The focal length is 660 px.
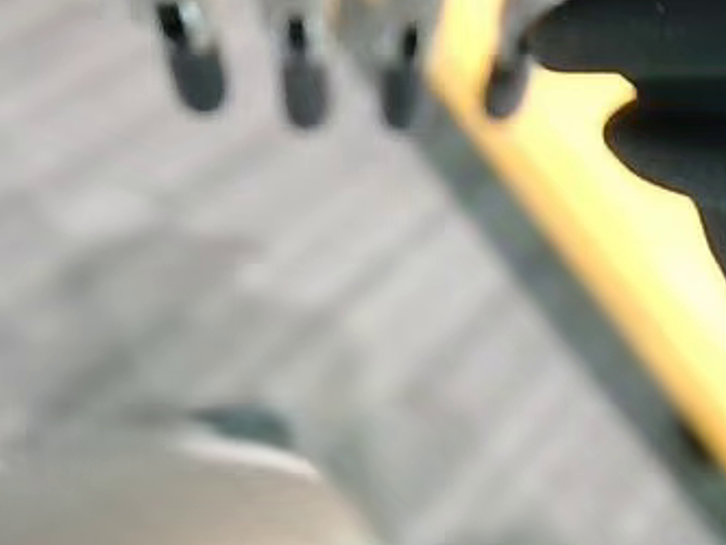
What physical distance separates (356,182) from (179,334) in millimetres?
235

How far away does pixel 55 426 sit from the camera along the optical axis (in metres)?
0.527

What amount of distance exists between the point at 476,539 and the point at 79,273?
1.442 ft

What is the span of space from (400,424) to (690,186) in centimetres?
58.9

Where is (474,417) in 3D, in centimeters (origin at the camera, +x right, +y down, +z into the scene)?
(11.0, 14.3, 66.6)

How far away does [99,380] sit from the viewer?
21.53 inches

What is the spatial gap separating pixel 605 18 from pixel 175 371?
553 millimetres

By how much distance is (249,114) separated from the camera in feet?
2.124

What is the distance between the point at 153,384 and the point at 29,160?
0.743 ft

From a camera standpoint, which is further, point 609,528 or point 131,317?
point 609,528

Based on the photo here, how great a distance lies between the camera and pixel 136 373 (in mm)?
558

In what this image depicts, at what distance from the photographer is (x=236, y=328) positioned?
23.58 inches

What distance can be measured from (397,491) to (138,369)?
262 millimetres

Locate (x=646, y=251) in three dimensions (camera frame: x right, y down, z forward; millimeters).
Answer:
(220, -17, 527)

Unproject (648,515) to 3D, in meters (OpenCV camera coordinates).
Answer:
(0.295, 0.251, 0.714)

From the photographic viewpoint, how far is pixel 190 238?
1.971ft

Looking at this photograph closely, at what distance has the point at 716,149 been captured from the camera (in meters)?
0.063

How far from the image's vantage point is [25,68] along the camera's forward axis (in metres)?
0.579

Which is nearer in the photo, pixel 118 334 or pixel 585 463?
pixel 118 334

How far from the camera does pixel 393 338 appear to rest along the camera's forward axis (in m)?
0.652
